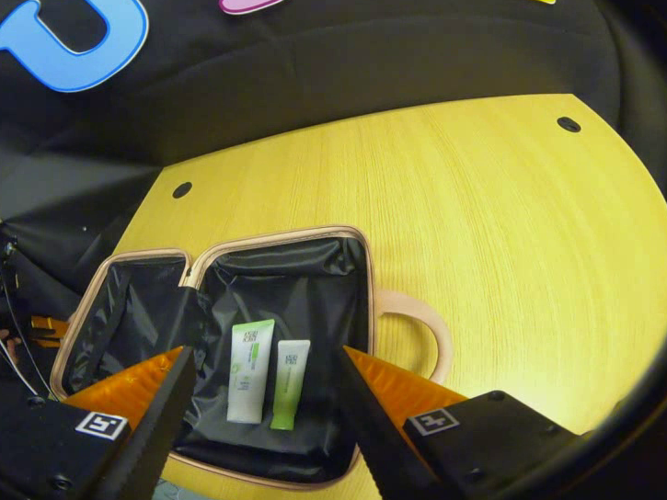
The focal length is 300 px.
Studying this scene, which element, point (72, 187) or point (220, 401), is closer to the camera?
point (220, 401)

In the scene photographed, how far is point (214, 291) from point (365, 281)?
21.0cm

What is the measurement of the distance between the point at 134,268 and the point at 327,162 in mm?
411

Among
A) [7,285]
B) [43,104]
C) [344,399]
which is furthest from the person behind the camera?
[7,285]

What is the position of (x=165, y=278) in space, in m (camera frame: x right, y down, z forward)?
(-0.238, 0.052, 0.370)

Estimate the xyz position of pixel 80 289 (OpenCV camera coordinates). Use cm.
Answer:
(-66.8, 14.7, 57.1)

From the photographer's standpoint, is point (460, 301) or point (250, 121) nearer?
point (460, 301)

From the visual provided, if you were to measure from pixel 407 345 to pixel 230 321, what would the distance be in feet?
0.78

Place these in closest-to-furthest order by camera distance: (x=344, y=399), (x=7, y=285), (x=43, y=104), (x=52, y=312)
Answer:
(x=344, y=399)
(x=43, y=104)
(x=7, y=285)
(x=52, y=312)

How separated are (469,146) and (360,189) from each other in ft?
0.77

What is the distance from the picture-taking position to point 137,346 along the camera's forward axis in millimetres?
319

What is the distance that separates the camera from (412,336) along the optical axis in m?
0.33

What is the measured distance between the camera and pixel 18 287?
406 millimetres

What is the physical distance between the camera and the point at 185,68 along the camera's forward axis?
0.36 metres

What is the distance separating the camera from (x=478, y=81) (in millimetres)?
455

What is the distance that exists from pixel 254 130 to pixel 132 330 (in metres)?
0.51

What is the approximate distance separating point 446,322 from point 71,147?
2.788 feet

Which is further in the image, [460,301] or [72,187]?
[72,187]

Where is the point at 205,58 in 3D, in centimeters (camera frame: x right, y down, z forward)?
(-19.0, -36.6, 35.7)

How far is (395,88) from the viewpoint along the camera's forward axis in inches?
19.08

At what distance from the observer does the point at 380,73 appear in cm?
44.6

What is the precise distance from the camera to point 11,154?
0.34m

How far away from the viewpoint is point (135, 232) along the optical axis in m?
0.57
